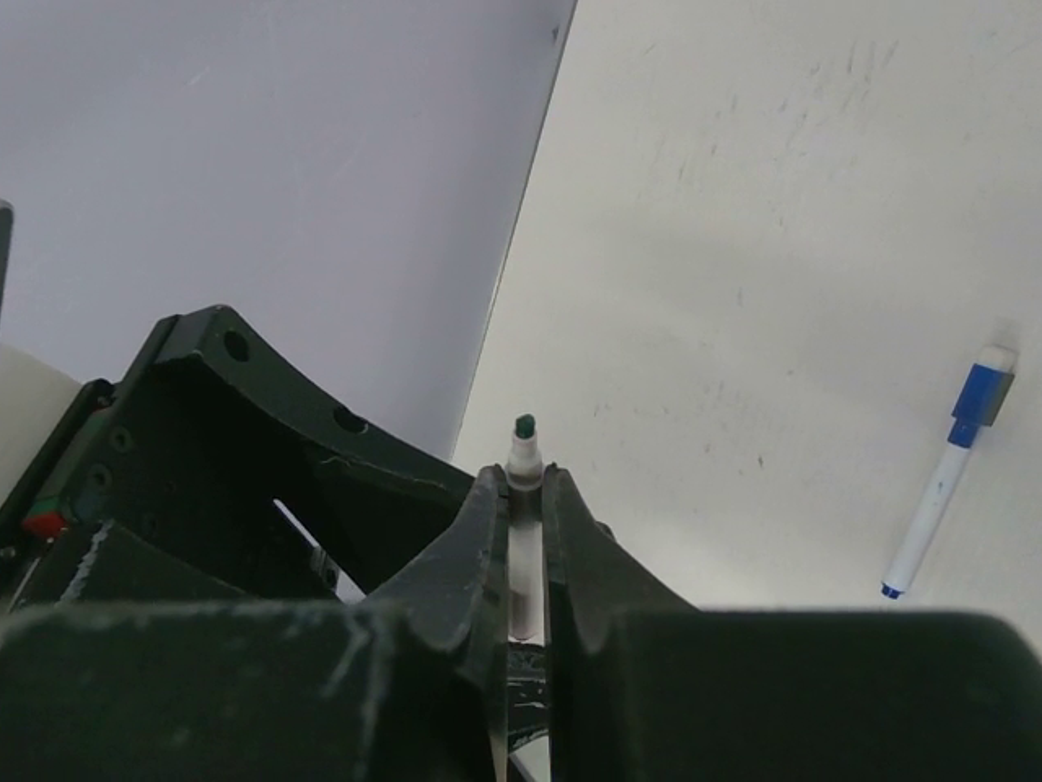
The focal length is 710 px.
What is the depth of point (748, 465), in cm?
36.9
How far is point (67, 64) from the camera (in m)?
0.451
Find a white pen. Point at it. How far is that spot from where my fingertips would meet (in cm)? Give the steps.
Where the fingertips would meet: pixel (531, 481), depth ≈ 14.9 cm
White pen: pixel (993, 370), depth ≈ 27.0 cm
Ahead = object depth − fingertip depth = 27.0 − 14.9 = 12.1 cm
Right of the fingertips ≈ 17.8 cm
Down from the fingertips ≈ -2.8 cm
Distance = √(ahead² + right² + down²) = √(12.1² + 17.8² + (-2.8)²) = 21.7 cm
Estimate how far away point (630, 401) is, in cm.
44.3
